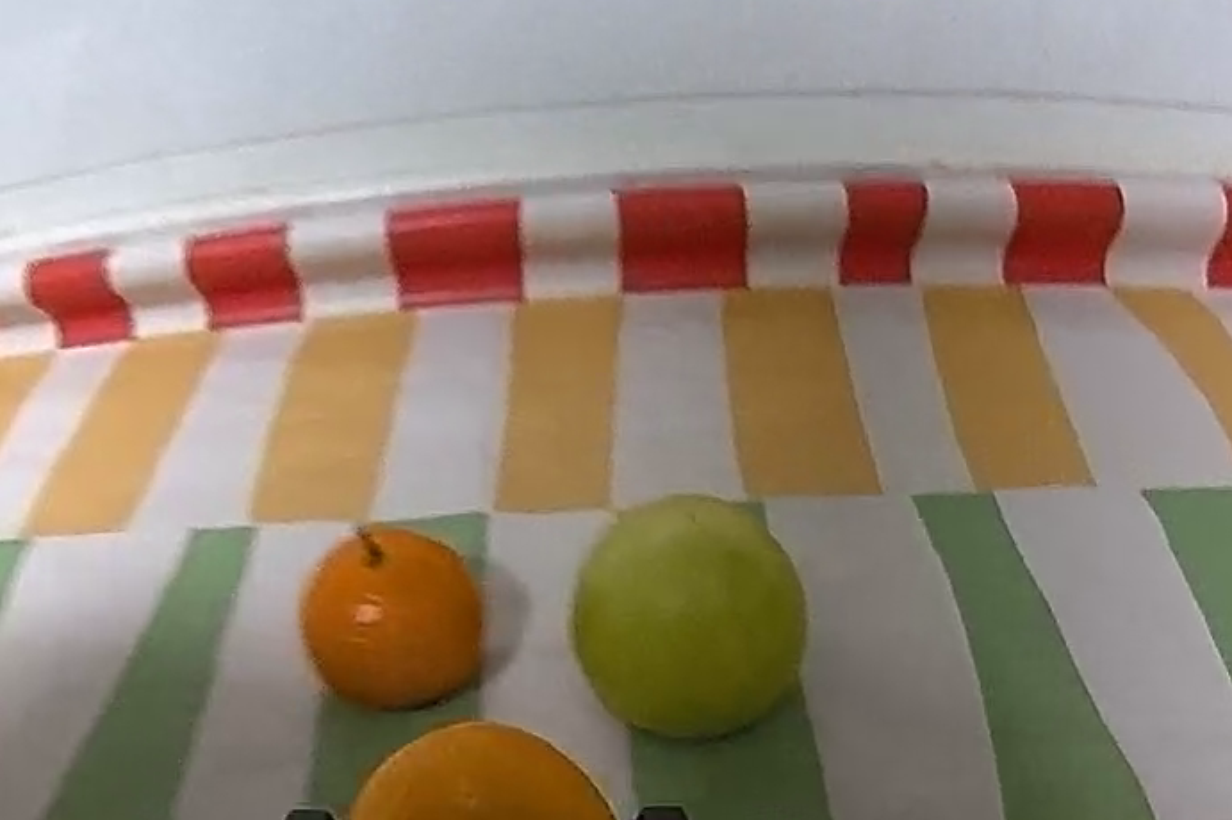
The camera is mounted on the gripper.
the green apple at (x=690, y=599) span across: 1.8 inches
